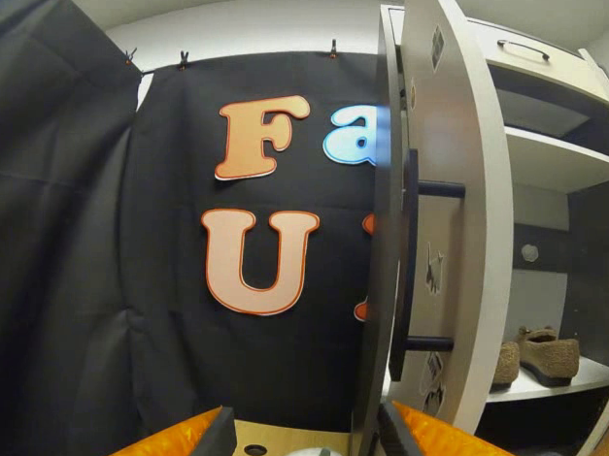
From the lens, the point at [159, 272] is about 80 cm away.
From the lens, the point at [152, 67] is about 95 cm away.
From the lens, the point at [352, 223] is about 79 cm away.
